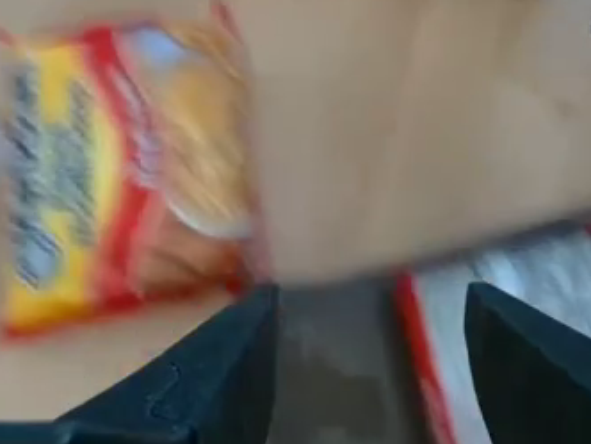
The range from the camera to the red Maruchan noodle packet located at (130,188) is 23.6 cm.
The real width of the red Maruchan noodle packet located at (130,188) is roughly 9.6 cm.
